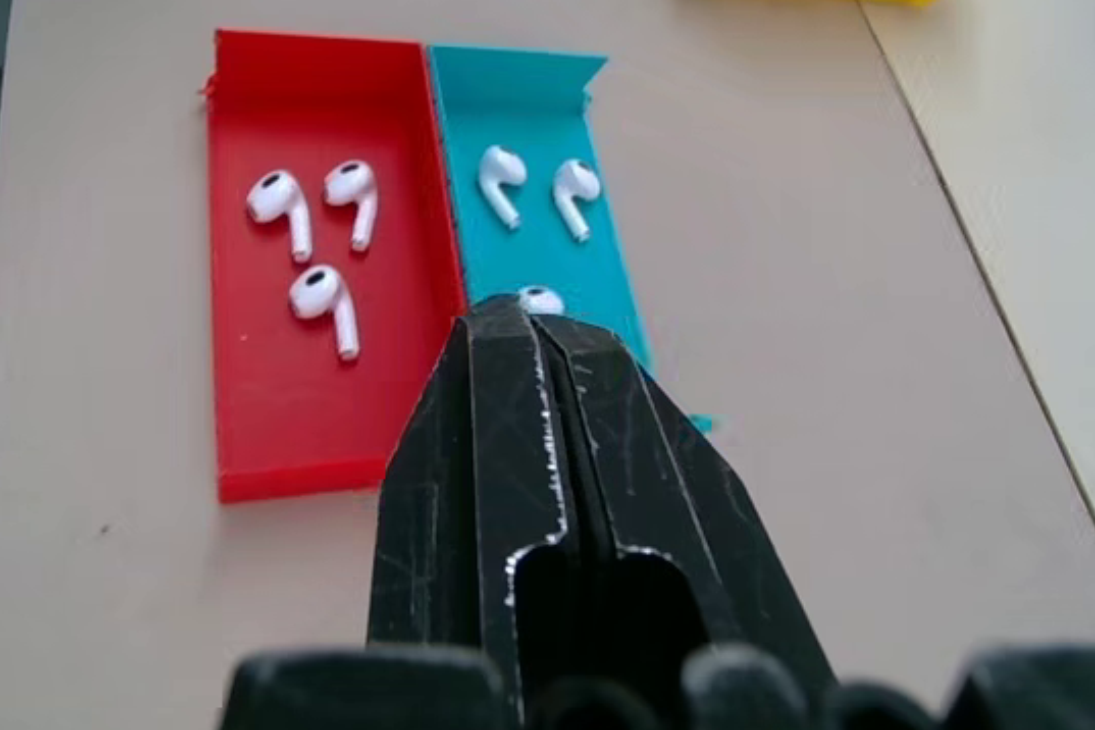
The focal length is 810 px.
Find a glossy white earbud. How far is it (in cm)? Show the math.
Location: (317, 292)
Edge pixels: (300, 276), (357, 334)
Size in the image = sqrt((357 - 300)^2 + (334 - 276)^2) = 81 px
Physical size: about 2.6 cm
Distance = focal length * physical size / size in the image = 810 * 2.6 / 81 = 26.0 cm
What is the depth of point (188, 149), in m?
0.279
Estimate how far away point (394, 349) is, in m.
0.262
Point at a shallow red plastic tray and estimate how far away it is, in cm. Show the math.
Location: (308, 421)
Edge pixels: (331, 38), (343, 487)
Size in the image = sqrt((343 - 331)^2 + (487 - 38)^2) = 449 px
Physical size: about 14.9 cm
Distance = focal length * physical size / size in the image = 810 * 14.9 / 449 = 26.9 cm
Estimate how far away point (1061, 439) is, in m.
0.318
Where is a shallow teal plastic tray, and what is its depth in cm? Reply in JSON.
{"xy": [512, 98], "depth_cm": 31.7}
